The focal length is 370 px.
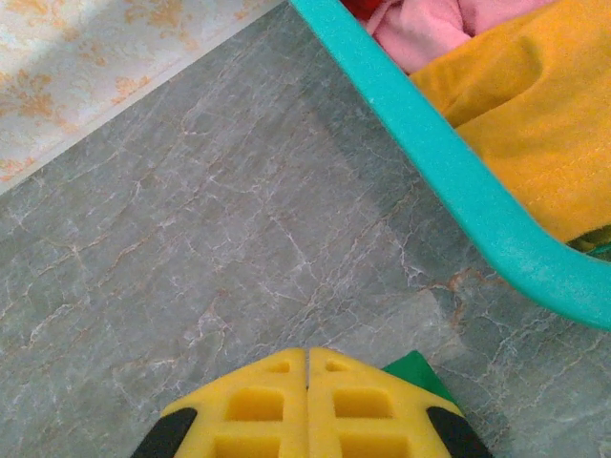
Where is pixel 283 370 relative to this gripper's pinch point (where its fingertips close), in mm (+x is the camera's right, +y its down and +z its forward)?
(-6, -4, -14)

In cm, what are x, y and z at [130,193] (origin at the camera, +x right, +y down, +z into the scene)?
(-13.6, -2.5, 28.1)

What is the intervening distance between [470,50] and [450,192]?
0.075m

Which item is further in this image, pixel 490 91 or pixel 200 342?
pixel 200 342

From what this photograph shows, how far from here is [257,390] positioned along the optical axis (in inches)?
2.74

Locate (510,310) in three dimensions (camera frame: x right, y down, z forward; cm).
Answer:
(9.2, 3.9, 16.9)

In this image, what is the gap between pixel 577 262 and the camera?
2.99 inches

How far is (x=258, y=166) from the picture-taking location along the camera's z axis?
24.8 centimetres

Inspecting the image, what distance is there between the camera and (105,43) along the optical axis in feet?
1.026

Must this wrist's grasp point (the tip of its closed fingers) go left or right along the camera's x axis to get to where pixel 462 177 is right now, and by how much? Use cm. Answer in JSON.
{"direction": "right", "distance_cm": 3.7}

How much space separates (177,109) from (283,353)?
26.5cm

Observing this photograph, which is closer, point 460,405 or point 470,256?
point 460,405

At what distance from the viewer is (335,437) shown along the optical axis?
0.055 m

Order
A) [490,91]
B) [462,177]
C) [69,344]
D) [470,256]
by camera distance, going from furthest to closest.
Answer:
[69,344] > [470,256] > [490,91] > [462,177]

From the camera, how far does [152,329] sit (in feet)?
0.756

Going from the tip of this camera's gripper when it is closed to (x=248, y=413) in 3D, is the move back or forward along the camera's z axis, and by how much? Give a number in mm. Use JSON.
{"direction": "back", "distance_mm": 21}

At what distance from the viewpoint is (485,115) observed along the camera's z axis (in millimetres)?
120

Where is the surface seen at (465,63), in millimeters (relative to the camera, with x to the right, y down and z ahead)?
(57, -60, 136)

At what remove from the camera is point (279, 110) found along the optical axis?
0.260 m

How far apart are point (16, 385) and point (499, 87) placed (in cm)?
32.9

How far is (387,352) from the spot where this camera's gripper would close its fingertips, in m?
0.098

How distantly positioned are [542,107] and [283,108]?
17.8cm

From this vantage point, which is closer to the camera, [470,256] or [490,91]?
[490,91]

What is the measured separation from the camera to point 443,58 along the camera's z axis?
139 mm

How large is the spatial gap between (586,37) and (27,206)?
1.276 feet

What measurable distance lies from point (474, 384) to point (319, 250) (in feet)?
0.328

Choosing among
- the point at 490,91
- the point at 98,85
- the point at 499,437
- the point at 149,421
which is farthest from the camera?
the point at 98,85
